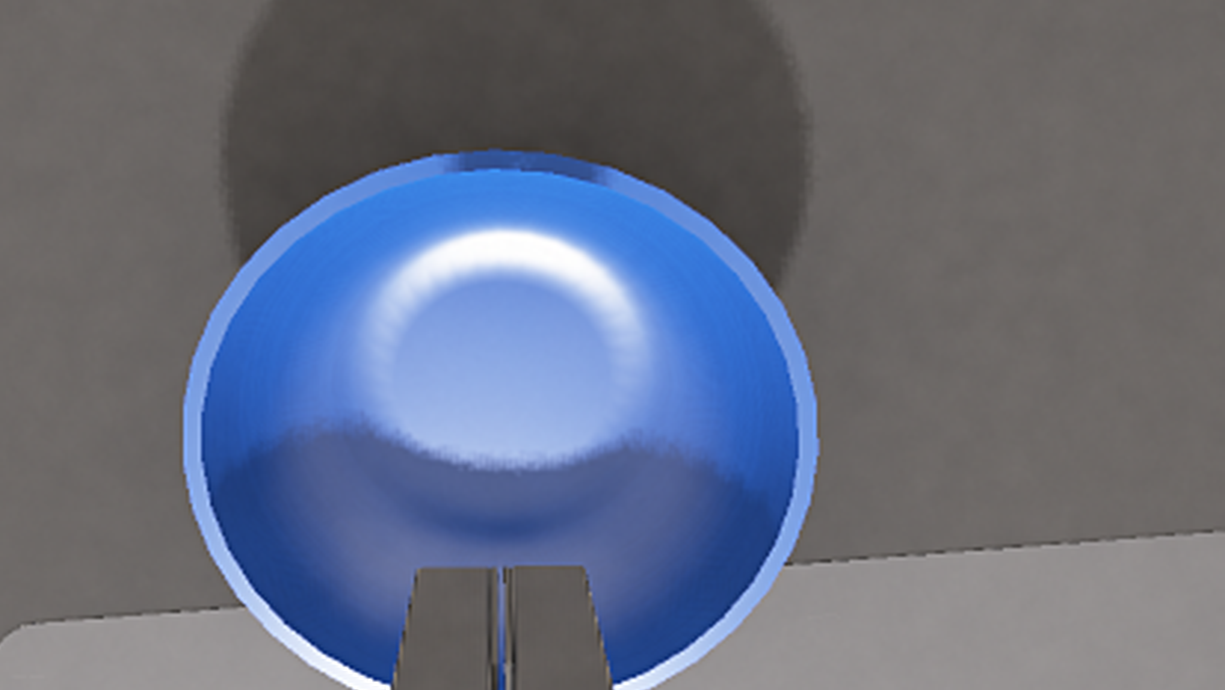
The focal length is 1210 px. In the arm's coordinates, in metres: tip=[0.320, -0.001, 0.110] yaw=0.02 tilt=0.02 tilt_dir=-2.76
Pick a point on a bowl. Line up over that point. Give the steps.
Bowl: pixel (498, 413)
Where the gripper would land: (505, 385)
Gap right in the picture ≈ -0.002 m
Gap up in the picture ≈ -0.006 m
Picture right, in the arm's axes = (cos(yaw), sin(yaw)) = (cos(0.02), sin(0.02)) = (1.000, 0.020)
Picture up, in the arm's axes = (-sin(yaw), cos(yaw)) = (-0.020, 1.000)
Move = gap right · picture right + gap up · picture up = -0.002 · (1.000, 0.020) + (-0.006) · (-0.020, 1.000) = (-0.002, -0.006) m
New position = tip + move = (0.320, -0.001) + (-0.002, -0.006) = (0.318, -0.007) m
Length of the move = √((-0.002)² + (-0.006)²) = 0.006 m
Lined up already (within 0.02 m)? 0.006 < 0.02, so yes
